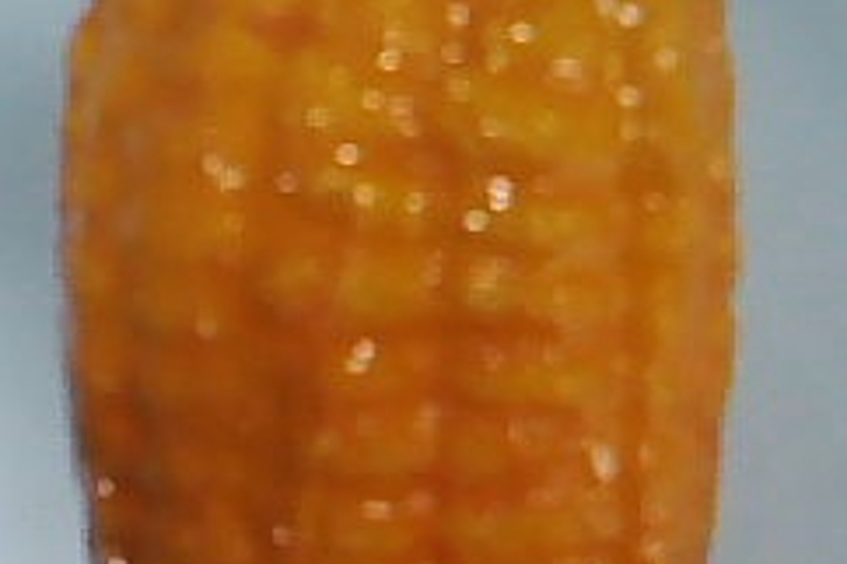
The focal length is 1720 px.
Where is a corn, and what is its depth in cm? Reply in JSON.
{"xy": [404, 96], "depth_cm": 8.9}
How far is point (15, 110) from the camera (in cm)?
16.8
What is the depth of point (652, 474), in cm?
9.6
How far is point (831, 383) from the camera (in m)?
0.158
